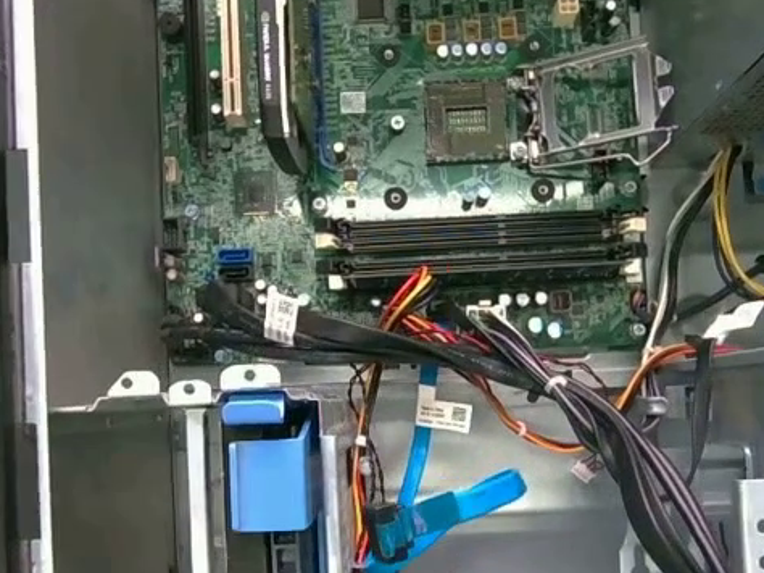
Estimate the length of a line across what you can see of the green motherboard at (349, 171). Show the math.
True span ≈ 24.3 cm
Edge pixels: (163, 171), (640, 171)
Span in pixels = 640 − 163 = 477 px
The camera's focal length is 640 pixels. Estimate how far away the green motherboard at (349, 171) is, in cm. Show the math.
Distance = focal length × true span / span in pixels = 640 × 24.3 / 477 = 32.6 cm
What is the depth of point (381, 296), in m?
0.317
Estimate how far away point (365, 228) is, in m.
0.317
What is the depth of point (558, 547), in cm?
33.5
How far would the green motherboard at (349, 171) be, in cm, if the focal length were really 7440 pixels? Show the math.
Distance = focal length × true span / span in pixels = 7440 × 24.3 / 477 = 379.0 cm
